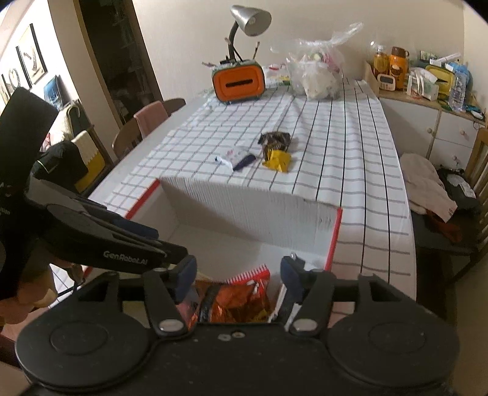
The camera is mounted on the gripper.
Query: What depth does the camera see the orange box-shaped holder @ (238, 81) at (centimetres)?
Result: 73.9
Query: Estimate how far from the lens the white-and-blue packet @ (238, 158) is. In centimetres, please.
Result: 51.3
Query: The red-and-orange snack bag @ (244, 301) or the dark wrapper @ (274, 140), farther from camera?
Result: dark wrapper
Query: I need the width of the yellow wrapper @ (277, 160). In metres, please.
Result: 0.047
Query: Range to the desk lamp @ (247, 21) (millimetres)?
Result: 656
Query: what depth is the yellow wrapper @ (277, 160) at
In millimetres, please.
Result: 473
